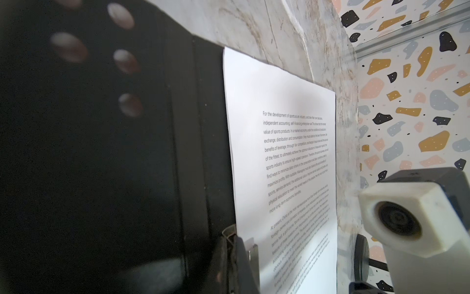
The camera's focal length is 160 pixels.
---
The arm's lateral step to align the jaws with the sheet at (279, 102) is 0.044 m to the right.
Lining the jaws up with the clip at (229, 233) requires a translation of 0.001 m to the left and 0.003 m up.
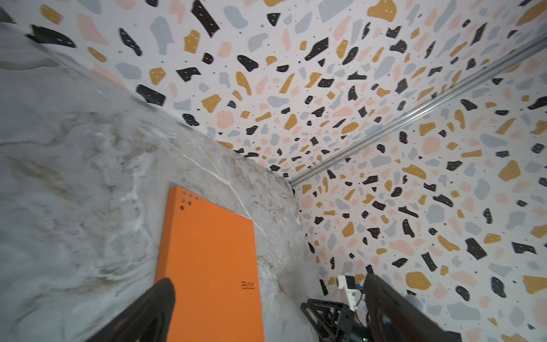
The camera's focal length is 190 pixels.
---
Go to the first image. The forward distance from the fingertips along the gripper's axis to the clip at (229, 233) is 0.008 m.
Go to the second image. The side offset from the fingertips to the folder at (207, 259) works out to 0.111 m to the left.
